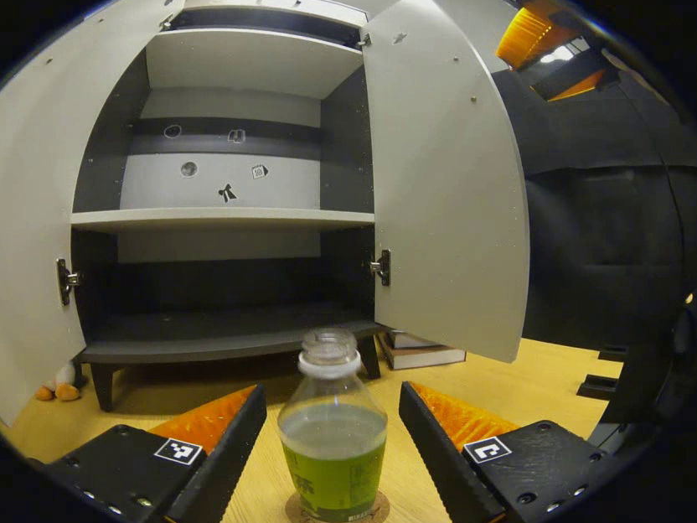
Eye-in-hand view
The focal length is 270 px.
**Give a pixel on any shelves, and its distance along the optical axis in inches. Not visible? Then just say "N/A".**
(221, 218), 11.9 inches

